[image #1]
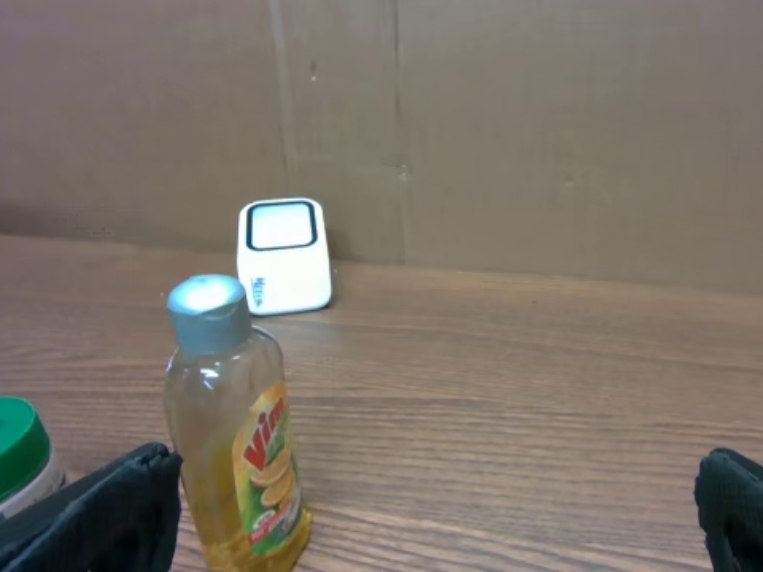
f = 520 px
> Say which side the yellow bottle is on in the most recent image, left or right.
left
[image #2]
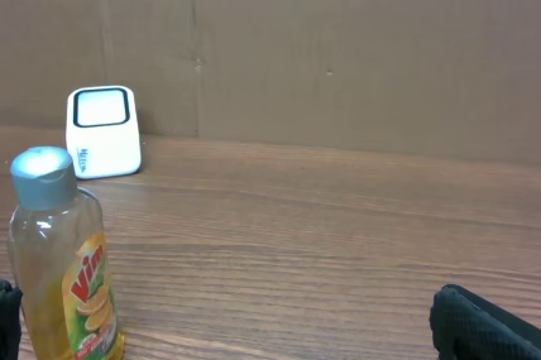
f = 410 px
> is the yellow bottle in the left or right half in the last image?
left
